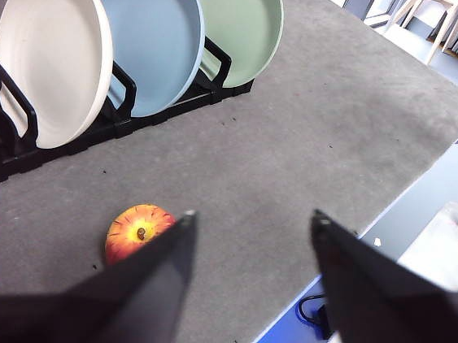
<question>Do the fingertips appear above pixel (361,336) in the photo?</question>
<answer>yes</answer>
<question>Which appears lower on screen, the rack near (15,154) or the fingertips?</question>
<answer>the fingertips</answer>
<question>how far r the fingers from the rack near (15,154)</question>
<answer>37.7 cm</answer>
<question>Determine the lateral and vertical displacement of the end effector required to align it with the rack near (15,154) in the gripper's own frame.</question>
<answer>left: 26.1 cm, then down: 7.6 cm</answer>
